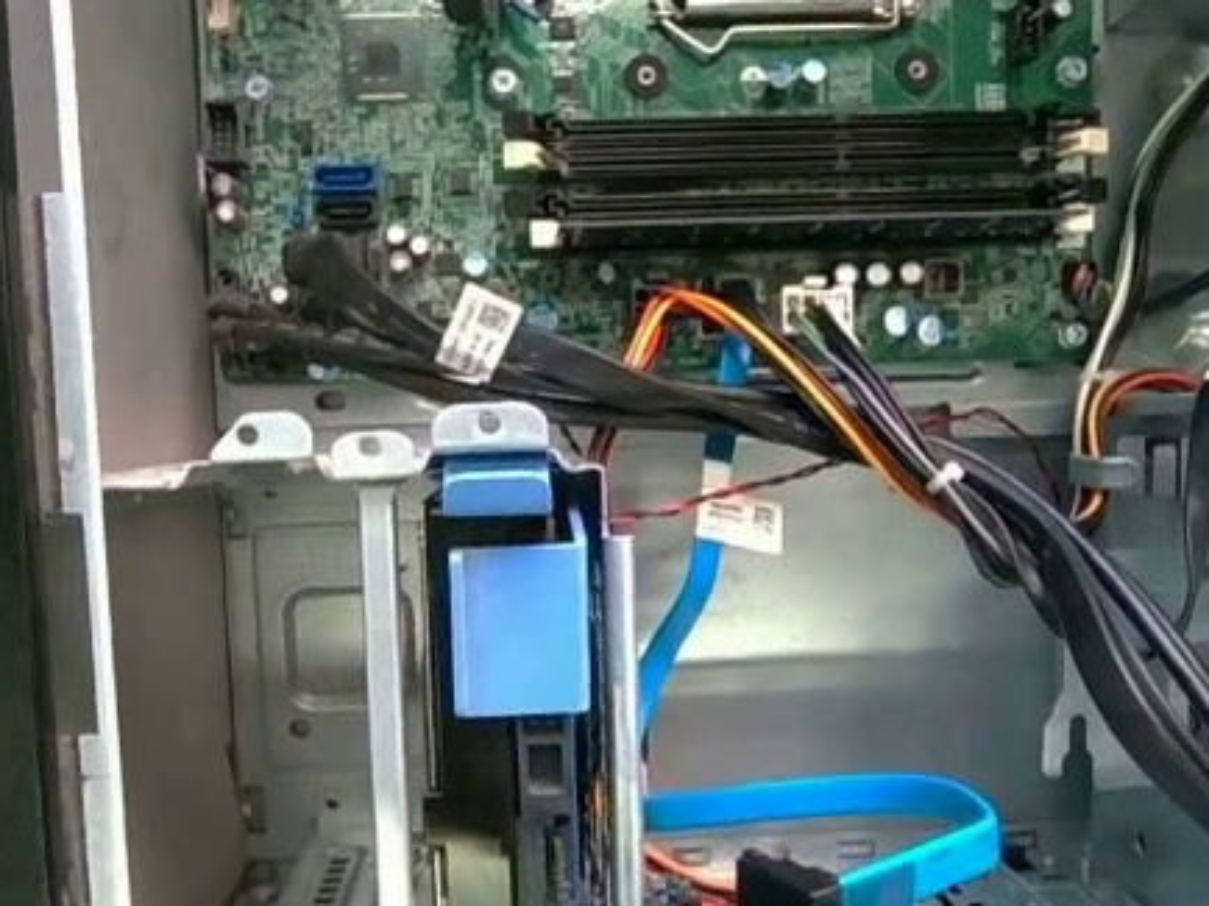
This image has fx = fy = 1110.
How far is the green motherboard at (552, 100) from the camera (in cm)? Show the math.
Physical size ≈ 24.2 cm
Endpoints: (204, 100), (1093, 100)
Size in pixels = 1093 - 204 = 889 px
Distance = focal length × physical size / size in pixels = 1110 × 24.2 / 889 = 30.2 cm
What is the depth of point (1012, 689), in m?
0.335
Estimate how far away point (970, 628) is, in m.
0.333
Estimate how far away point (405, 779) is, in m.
0.173
